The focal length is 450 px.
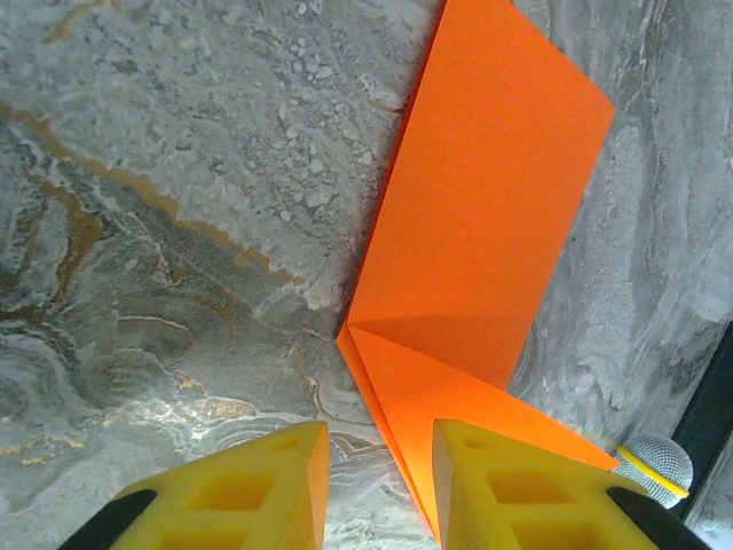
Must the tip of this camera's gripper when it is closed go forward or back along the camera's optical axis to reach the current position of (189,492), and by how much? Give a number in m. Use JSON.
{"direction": "back", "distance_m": 0.029}

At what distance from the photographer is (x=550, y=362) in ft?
0.728

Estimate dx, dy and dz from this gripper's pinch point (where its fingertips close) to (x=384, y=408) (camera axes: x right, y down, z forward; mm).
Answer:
(3, 7, 49)

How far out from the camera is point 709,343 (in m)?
0.458

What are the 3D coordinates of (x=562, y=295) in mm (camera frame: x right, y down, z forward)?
(87, 9, 205)

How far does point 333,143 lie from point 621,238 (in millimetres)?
182

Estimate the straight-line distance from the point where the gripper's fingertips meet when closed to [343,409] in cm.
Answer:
4.5

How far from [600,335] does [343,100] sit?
0.712 feet

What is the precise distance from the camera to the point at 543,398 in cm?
23.2

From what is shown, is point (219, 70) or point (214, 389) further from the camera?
point (214, 389)

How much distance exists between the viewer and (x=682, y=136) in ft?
0.760

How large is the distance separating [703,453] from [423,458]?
1.573 feet

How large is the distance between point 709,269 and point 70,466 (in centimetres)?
43.0

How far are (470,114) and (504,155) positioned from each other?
0.023 meters

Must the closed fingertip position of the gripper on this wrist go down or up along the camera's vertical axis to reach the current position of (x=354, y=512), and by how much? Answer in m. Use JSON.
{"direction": "down", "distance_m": 0.049}

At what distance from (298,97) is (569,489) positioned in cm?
8.7

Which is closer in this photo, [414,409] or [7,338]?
[7,338]

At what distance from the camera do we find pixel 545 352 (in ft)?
0.704

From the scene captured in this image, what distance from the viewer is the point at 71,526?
95 mm

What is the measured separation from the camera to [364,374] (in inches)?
5.37

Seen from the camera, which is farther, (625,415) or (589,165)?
(625,415)

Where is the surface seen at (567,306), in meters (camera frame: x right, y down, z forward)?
(0.093, 0.015, 0.212)

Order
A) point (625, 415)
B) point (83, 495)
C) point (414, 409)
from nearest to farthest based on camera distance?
point (83, 495) < point (414, 409) < point (625, 415)

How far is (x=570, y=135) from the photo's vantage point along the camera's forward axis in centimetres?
16.4

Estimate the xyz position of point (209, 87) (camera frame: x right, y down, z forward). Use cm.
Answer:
(-3.0, -3.5, 8.3)

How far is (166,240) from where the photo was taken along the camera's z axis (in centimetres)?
8.7

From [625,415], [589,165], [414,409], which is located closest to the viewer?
[414,409]
